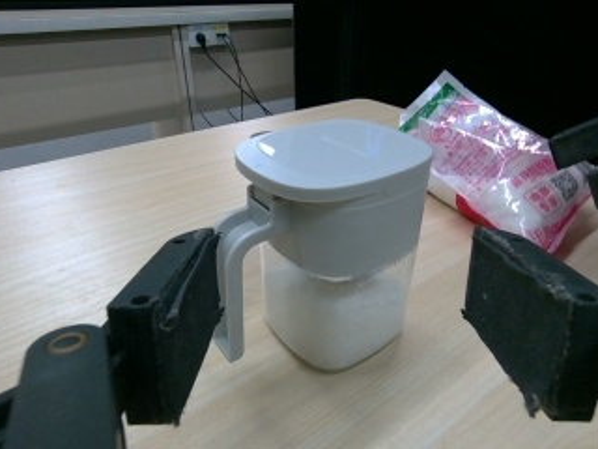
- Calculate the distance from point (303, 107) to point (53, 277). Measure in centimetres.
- about 141.8 centimeters
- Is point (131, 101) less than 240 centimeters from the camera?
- yes
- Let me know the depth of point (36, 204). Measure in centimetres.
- about 38.5 centimeters
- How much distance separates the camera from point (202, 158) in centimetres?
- about 48.1 centimeters
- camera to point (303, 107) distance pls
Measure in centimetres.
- about 160.4 centimeters
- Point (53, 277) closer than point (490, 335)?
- no
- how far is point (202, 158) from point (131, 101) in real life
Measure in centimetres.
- about 130.5 centimeters
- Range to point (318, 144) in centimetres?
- about 19.4 centimeters
